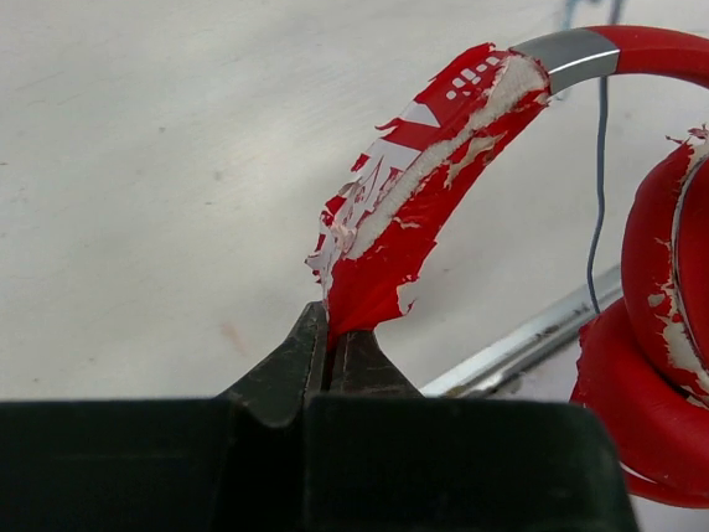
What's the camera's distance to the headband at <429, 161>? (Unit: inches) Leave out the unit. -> 4
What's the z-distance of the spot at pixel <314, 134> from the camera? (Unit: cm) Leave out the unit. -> 34
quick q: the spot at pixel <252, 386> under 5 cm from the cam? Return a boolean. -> false
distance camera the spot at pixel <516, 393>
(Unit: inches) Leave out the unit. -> 15
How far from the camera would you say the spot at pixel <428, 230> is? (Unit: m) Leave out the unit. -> 0.11
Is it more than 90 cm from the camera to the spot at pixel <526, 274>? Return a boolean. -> false
